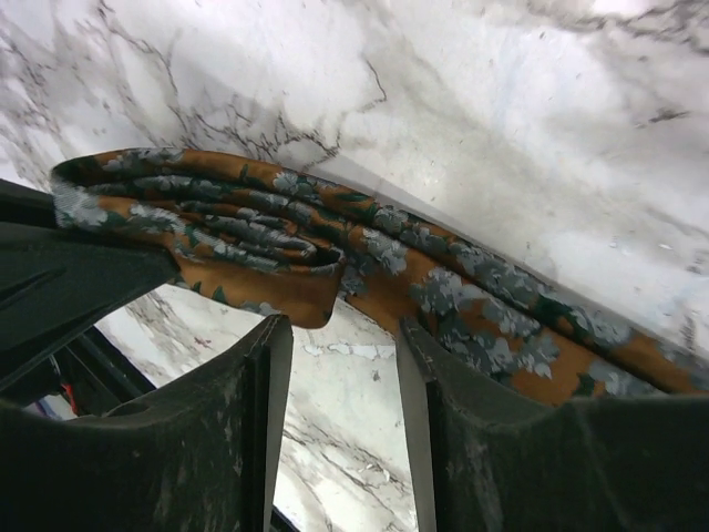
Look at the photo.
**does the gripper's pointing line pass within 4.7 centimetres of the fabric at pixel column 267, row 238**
yes

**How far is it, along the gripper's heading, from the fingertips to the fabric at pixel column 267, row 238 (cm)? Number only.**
2.5

